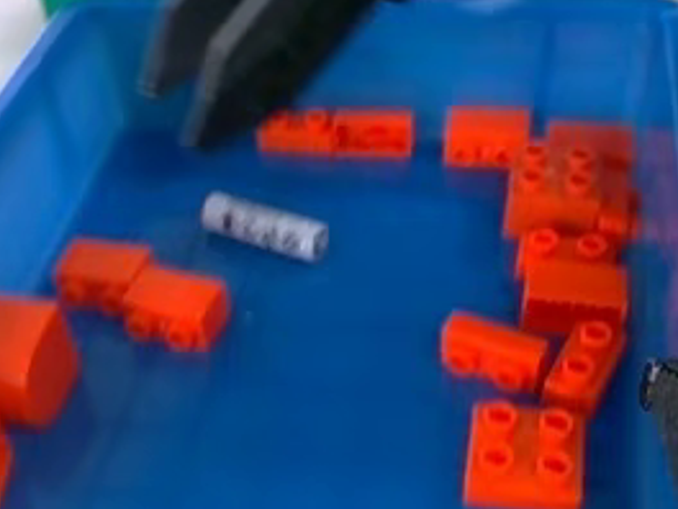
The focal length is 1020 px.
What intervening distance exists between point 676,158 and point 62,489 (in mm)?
193

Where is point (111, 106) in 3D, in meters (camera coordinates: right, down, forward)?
(-0.092, -0.059, 0.402)

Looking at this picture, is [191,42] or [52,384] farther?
[191,42]

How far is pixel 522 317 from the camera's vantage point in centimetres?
30.9

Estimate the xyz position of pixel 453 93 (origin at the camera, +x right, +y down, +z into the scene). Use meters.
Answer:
(0.041, -0.058, 0.384)

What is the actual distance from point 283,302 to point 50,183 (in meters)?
0.097

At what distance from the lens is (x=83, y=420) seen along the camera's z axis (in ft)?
0.956

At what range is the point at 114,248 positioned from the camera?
328 millimetres

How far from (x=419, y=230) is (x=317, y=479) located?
0.358 feet

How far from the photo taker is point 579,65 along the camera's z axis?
14.81 inches

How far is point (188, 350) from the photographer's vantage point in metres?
0.311

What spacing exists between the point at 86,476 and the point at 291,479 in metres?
0.058

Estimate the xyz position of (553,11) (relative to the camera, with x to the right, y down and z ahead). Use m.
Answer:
(0.072, -0.083, 0.366)

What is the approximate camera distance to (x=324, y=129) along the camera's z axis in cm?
38.5

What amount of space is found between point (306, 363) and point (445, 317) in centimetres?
4.6

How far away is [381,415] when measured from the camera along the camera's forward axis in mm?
289

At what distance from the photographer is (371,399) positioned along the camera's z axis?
294 mm

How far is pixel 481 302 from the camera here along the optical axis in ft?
1.058

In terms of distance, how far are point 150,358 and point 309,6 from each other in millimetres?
117
